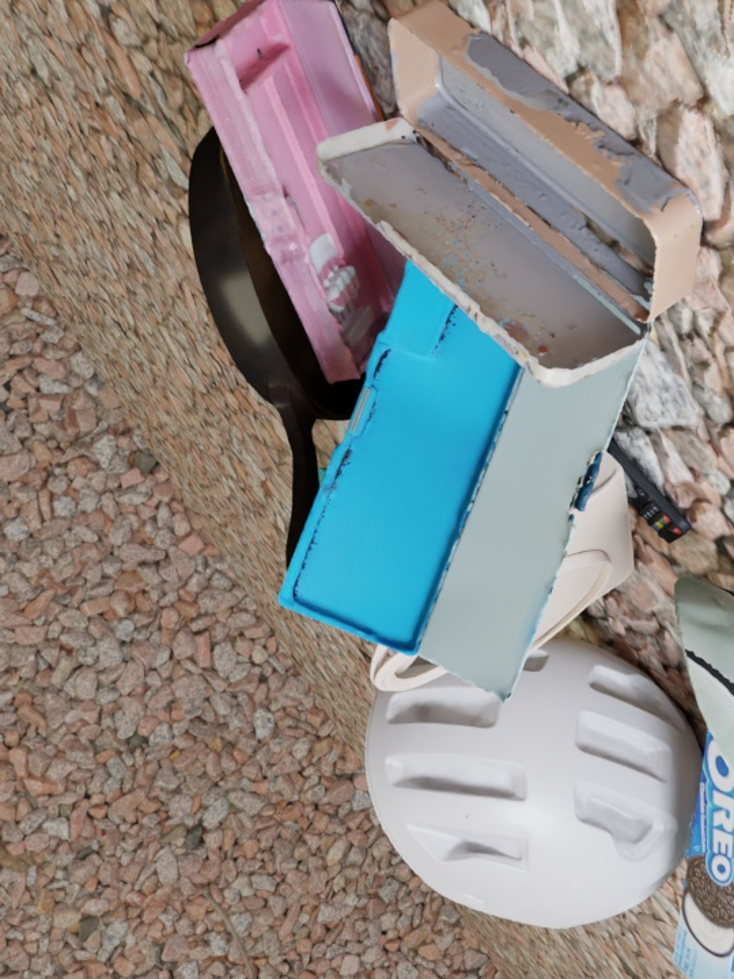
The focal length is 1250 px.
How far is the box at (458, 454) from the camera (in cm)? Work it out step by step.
Opposite edges: (420, 269), (286, 609)
True span: about 20.8 cm
Span in the image = sqrt((420 - 286)^2 + (609 - 269)^2) = 365 px
Depth = focal length * true span / span in the image = 1250 * 20.8 / 365 = 71.2 cm
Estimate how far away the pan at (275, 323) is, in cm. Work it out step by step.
Opposite edges: (201, 137), (314, 497)
True span: about 25.4 cm
Span in the image = sqrt((314 - 201)^2 + (497 - 137)^2) = 377 px
Depth = focal length * true span / span in the image = 1250 * 25.4 / 377 = 84.2 cm
